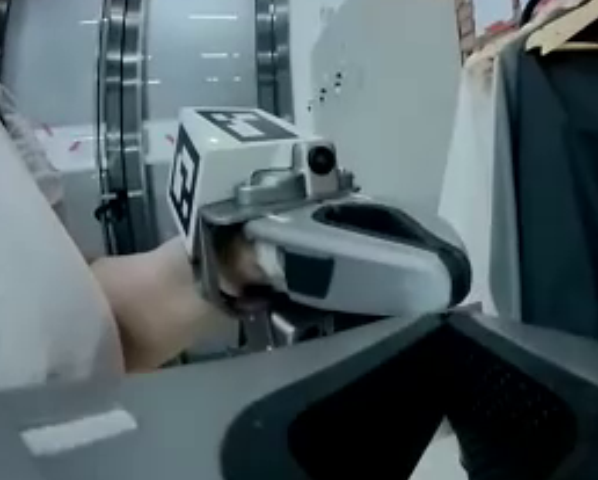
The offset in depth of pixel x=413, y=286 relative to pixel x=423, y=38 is -1010 millimetres.
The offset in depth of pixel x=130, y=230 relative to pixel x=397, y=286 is 2115 millimetres.
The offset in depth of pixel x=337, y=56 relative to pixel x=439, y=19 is 279 millimetres.
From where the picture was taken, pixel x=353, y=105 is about 1295 millimetres away.
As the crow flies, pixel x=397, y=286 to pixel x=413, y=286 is 6 millimetres.
